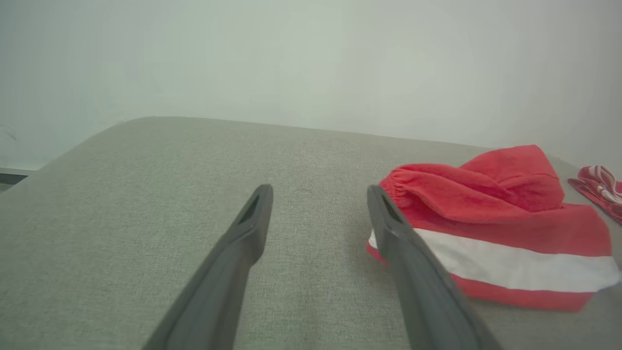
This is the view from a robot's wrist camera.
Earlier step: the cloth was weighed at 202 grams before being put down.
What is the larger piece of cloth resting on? The larger cloth is resting on a grey-green surface.
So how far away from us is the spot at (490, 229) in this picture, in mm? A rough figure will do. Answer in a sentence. It's 206 millimeters away.
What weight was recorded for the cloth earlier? The cloth was recorded at 202 grams.
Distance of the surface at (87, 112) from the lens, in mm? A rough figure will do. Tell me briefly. Roughly 618 millimeters from the viewpoint.
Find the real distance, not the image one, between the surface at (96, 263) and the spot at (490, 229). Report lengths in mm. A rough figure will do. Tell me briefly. Just about 345 millimeters.
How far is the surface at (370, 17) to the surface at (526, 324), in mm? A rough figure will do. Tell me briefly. Around 632 millimeters, point to point.
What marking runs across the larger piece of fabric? A wide white stripe
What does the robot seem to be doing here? It seems to be handling or folding cloth on a table.
